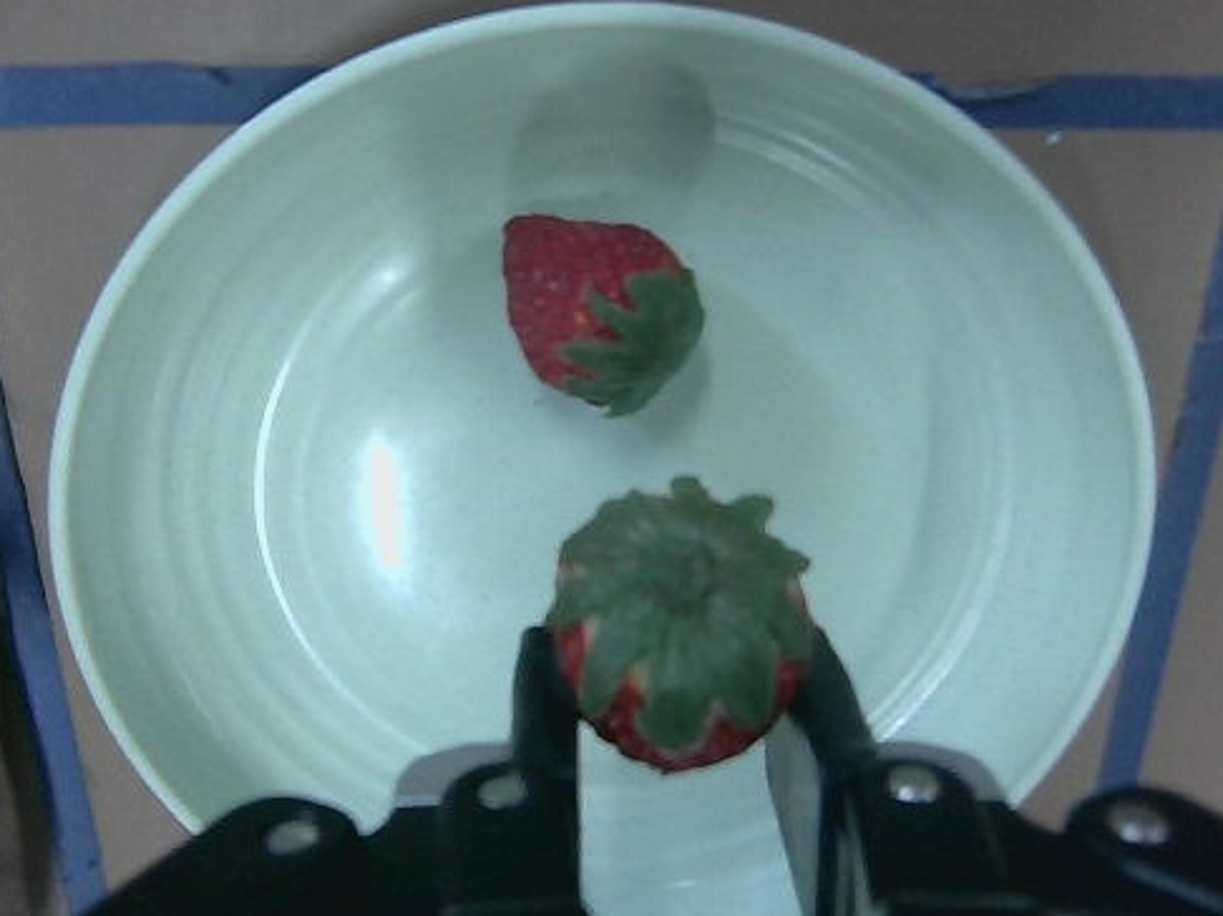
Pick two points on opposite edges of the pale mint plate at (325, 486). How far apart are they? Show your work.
Real size ≈ 18.3 cm
Edges: (59, 437), (1142, 383)
Size in the image = √((1142 - 59)² + (437 - 383)²) = 1084 px
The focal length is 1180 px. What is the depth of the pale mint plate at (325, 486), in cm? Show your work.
Distance from the camera = focal length × real size / size in the image = 1180 × 18.3 / 1084 = 19.9 cm
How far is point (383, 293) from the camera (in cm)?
20.7
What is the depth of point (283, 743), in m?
0.236
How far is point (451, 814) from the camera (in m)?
0.107
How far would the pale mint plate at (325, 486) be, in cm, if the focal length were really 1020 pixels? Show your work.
Distance from the camera = focal length × real size / size in the image = 1020 × 18.3 / 1084 = 17.2 cm
